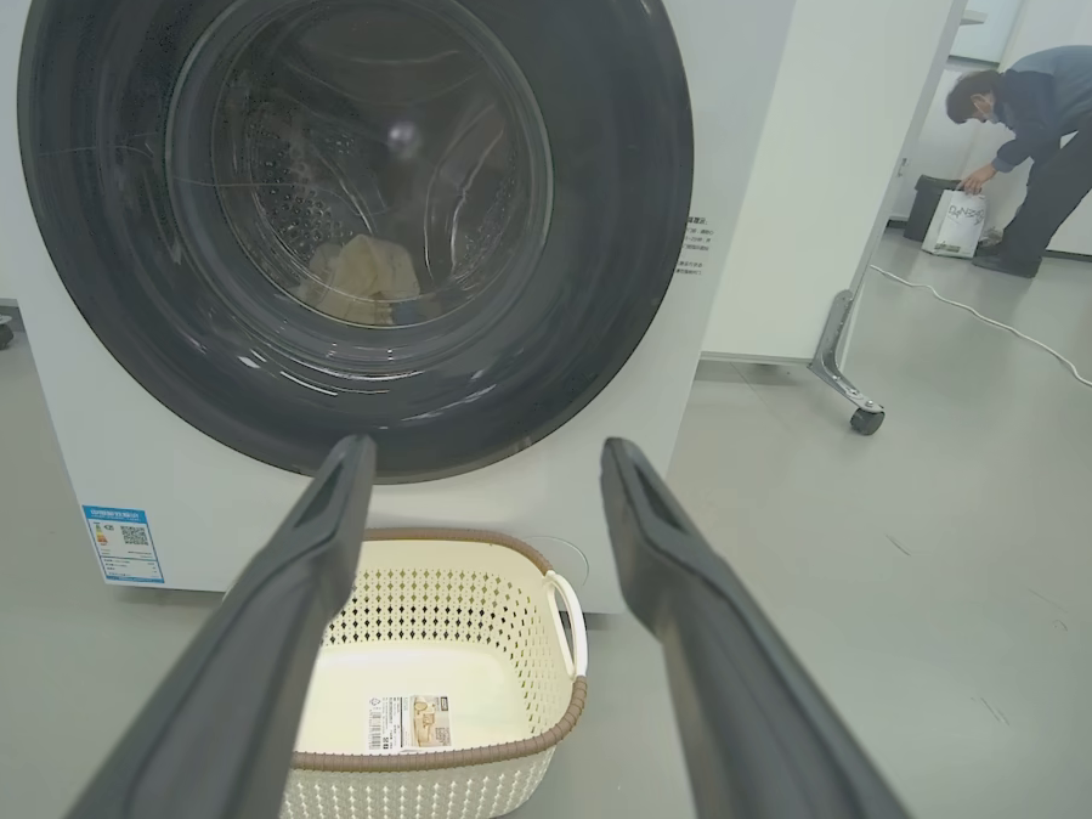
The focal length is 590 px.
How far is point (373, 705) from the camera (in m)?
0.55
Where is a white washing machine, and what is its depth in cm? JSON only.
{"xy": [492, 146], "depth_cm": 44.4}
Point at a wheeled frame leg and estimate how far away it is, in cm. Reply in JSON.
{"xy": [827, 367], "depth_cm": 123.1}
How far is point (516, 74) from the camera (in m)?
0.40
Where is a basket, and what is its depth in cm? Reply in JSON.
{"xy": [443, 638], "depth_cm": 60.6}
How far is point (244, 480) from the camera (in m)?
0.55
